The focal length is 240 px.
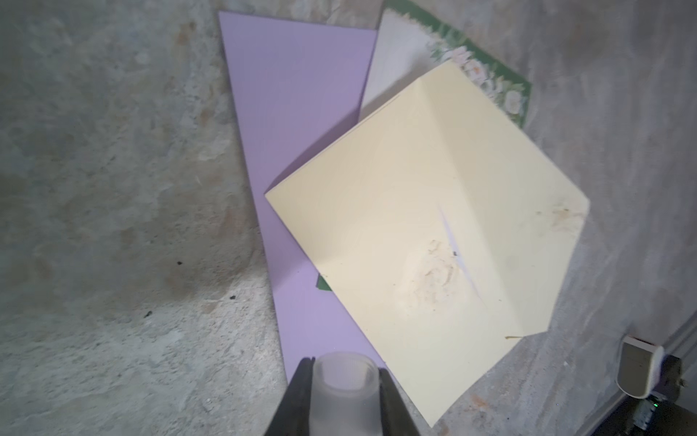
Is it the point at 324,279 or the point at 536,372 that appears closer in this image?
the point at 324,279

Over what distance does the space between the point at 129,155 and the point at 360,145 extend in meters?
0.113

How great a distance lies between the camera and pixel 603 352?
0.295m

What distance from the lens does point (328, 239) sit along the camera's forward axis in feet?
0.471

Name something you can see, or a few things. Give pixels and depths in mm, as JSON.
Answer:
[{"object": "cap", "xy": [346, 387], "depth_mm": 77}]

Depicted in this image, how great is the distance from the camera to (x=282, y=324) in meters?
0.145

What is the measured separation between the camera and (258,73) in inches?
4.91

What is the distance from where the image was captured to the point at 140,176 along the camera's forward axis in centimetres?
11.4

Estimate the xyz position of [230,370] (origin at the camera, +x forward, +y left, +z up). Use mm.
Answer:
(140, 61, -74)

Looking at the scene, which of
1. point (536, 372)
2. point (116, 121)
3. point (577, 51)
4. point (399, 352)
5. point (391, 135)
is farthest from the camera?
point (536, 372)

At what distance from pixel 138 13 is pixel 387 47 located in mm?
124

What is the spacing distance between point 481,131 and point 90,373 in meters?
0.240

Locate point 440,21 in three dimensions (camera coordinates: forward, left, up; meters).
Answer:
(0.153, -0.065, 0.123)

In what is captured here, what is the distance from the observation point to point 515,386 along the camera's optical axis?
24.0 centimetres

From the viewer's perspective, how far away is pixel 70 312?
4.39 inches

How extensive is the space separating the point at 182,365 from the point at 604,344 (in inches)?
17.40

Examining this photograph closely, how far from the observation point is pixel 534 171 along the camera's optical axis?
14.7 centimetres

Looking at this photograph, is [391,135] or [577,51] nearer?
[391,135]
